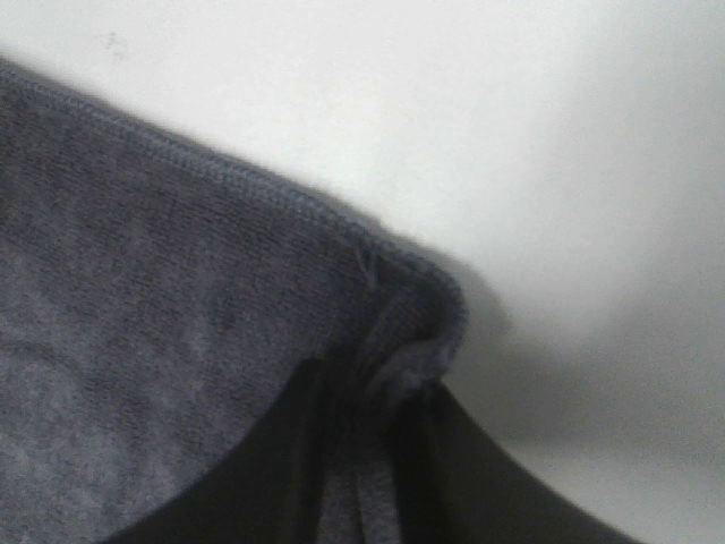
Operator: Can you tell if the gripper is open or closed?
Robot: No, the gripper can't be made out clearly enough in this photo to tell if it is open or closed.
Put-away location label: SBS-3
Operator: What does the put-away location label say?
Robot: The put-away location label says SBS-3.
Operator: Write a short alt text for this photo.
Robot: A close-up of dark grey cloth with a stitched edge, folded at one corner, on a pale surface.
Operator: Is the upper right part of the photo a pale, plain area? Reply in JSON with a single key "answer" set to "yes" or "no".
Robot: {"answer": "yes"}
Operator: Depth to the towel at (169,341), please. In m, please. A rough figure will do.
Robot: It's about 0.14 meters away.
